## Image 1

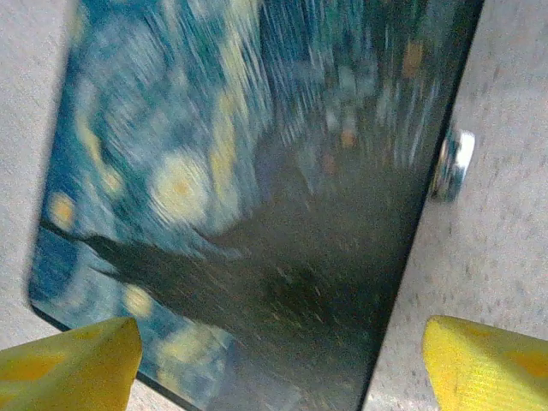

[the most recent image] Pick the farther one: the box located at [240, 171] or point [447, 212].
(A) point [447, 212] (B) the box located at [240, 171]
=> A
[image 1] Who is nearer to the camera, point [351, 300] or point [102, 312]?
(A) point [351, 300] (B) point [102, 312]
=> A
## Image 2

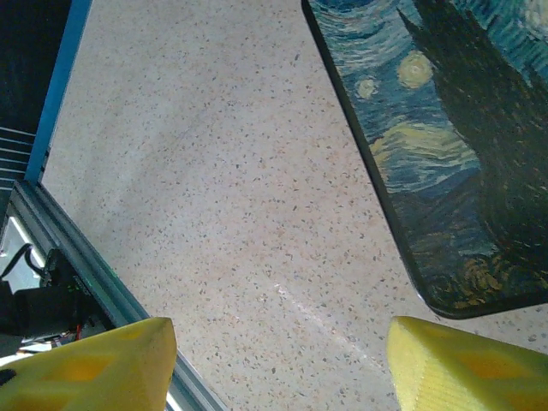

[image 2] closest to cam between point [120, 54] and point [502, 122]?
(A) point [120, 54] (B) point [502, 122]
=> B
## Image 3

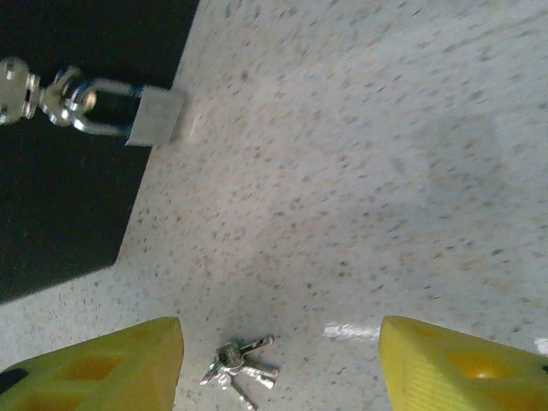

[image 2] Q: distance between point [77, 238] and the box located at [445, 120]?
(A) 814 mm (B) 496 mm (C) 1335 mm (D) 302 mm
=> B
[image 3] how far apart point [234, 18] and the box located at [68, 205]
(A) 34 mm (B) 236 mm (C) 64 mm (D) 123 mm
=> D
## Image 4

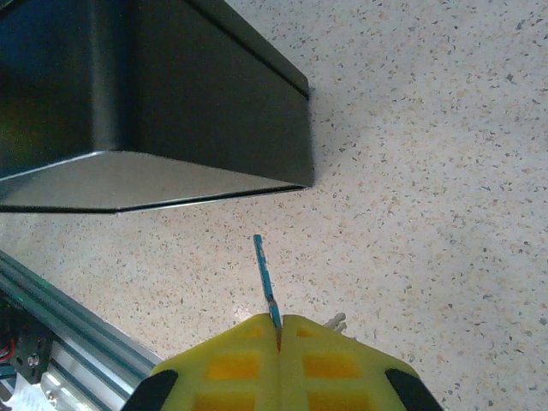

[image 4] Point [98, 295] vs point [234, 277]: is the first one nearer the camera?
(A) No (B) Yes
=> A
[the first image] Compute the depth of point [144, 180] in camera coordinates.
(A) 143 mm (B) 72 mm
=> A
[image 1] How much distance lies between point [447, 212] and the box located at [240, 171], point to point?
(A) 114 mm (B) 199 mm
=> A
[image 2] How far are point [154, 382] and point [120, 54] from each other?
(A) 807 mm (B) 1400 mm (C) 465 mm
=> C
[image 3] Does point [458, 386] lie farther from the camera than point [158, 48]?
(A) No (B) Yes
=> A
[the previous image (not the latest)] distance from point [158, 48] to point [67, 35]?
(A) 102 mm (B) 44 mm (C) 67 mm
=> B
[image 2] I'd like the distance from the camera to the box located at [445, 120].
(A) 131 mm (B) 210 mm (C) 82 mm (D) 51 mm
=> A
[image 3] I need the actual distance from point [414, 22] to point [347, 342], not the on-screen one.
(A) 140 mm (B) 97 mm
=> A
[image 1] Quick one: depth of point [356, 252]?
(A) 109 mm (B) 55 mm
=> A
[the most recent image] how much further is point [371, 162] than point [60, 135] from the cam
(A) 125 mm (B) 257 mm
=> A
